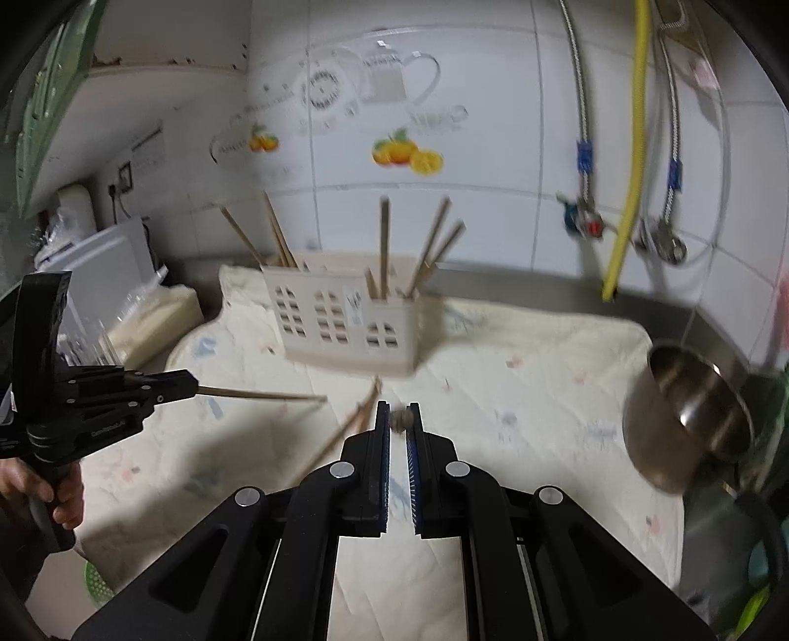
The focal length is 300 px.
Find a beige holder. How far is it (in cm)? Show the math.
Position in the image: (330, 321)
Edge pixels: (338, 368), (341, 253)
Span in the image = √((341 − 338)² + (368 − 253)²) = 115 px
Actual span ≈ 15.1 cm
Distance = focal length × actual span / span in the image = 300 × 15.1 / 115 = 39.4 cm
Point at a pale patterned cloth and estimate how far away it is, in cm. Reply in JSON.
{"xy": [527, 390], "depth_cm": 35.3}
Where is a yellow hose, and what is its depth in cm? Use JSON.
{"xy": [612, 283], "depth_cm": 34.7}
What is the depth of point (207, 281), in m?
0.558
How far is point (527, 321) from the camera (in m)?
0.401
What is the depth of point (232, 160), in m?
0.427
